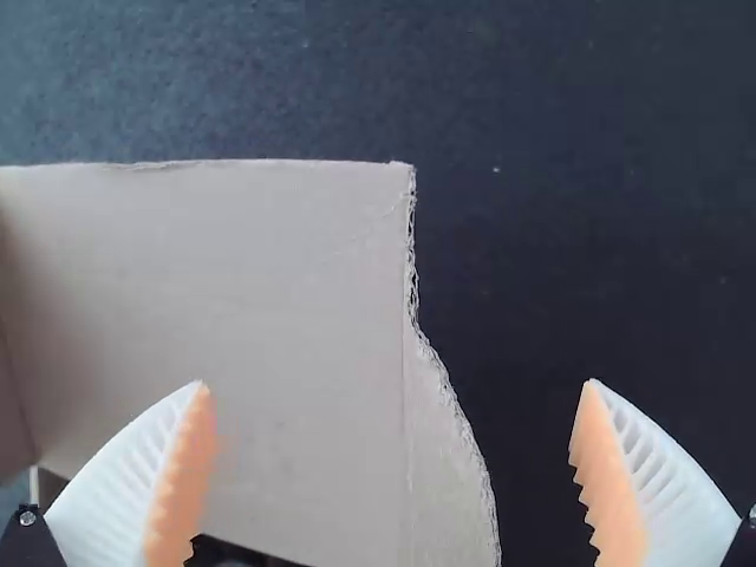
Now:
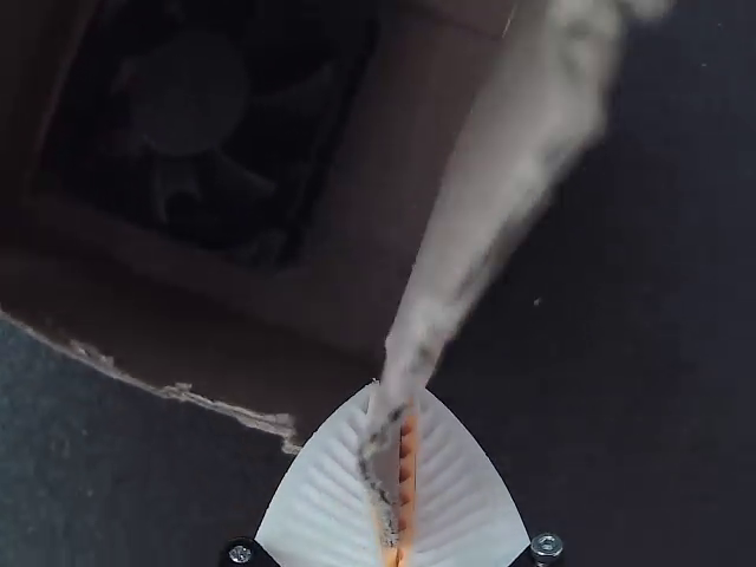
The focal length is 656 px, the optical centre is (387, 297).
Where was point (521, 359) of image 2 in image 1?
out of view
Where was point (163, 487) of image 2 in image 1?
out of view
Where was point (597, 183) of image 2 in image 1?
out of view
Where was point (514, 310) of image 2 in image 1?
out of view
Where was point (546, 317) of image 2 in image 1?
out of view
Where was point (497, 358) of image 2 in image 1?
out of view
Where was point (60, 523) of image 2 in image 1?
out of view
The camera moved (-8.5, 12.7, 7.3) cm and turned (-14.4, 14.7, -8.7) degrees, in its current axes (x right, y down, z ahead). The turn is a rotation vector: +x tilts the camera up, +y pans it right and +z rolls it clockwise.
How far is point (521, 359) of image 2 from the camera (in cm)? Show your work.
Match in image 1: out of view, so can't triangulate
Depth ≈ 22.2 cm
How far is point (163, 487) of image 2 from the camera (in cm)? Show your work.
Match in image 1: out of view, so can't triangulate
Depth ≈ 23.2 cm
